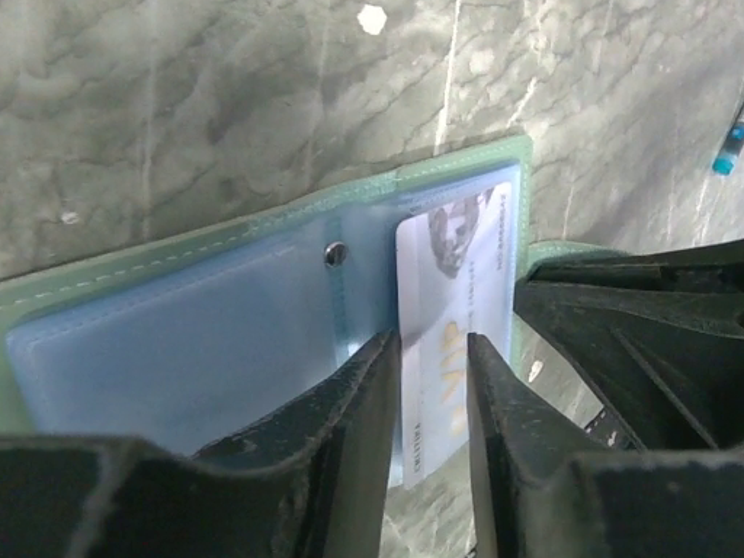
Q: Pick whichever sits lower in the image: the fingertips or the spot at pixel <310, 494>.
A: the spot at pixel <310, 494>
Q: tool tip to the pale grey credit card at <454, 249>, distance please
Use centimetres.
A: about 3.0 centimetres
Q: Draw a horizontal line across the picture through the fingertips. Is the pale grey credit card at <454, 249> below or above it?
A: above
